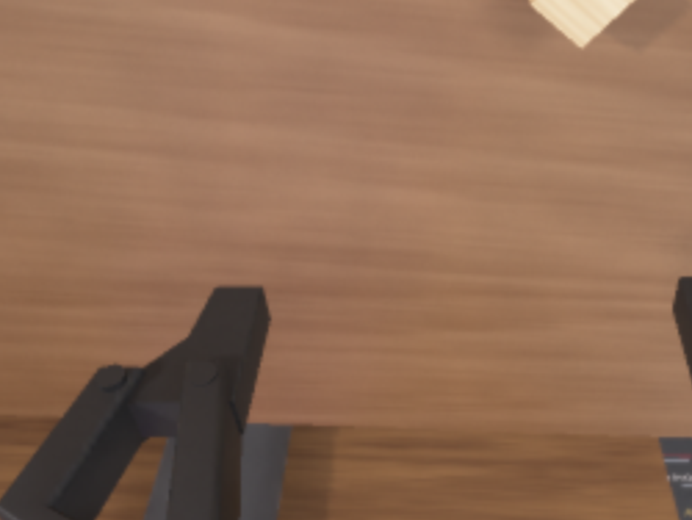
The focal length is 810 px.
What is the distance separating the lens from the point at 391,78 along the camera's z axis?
0.836 feet

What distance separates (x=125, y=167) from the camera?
289mm

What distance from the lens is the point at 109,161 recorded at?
0.943 feet

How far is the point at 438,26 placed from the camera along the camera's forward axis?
240mm

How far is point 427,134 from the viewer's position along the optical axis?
26.8cm

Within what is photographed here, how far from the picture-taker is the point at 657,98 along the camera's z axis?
25.0 cm

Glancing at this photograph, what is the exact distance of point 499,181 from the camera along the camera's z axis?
279 millimetres

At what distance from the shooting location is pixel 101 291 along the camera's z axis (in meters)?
0.332

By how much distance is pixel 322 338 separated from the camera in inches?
13.49
